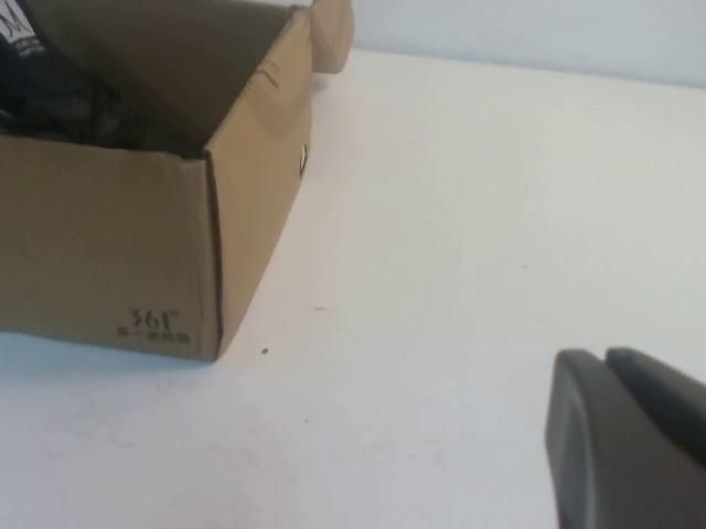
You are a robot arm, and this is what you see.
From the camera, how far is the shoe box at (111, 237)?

299mm

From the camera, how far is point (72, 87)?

420mm

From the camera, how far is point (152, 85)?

484mm

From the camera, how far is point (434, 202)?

490mm

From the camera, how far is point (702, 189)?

534mm

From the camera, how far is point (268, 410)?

326mm

